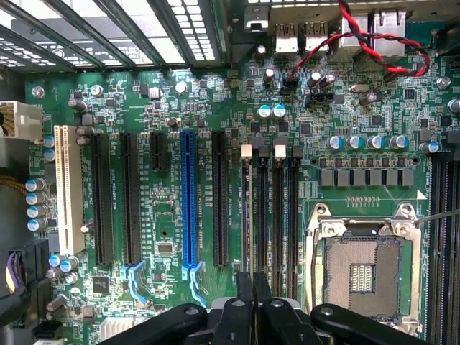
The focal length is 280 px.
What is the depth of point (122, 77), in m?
0.192
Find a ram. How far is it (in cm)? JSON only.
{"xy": [246, 215], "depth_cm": 19.2}
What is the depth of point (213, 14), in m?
0.120
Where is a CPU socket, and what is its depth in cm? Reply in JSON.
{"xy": [367, 277], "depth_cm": 19.0}
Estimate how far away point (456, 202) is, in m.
0.183
